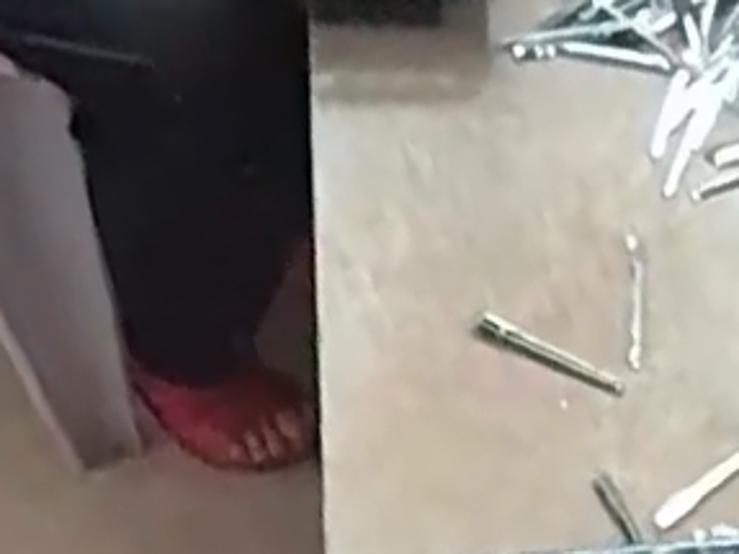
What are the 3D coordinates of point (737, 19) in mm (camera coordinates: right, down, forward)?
(177, -124, 698)

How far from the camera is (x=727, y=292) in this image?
612 mm

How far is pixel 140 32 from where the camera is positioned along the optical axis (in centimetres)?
81.7

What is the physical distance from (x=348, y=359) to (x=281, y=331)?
501mm

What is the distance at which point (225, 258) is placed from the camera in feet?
3.36

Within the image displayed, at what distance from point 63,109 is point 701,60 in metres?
0.38

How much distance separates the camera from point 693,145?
659mm

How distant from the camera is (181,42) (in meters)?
0.83

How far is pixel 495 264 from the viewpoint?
0.61 m

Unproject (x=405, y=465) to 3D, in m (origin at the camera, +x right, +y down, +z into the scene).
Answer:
(0.014, 0.071, 0.557)

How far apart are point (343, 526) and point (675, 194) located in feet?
0.72

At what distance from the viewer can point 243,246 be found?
1.01 meters

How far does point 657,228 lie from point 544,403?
0.350ft

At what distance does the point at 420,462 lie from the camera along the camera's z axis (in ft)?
1.83

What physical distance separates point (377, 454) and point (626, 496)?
0.316 feet

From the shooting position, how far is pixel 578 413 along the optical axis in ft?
1.89

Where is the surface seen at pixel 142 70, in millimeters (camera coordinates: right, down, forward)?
(-123, -113, 843)

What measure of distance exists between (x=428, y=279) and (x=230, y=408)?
1.831 feet
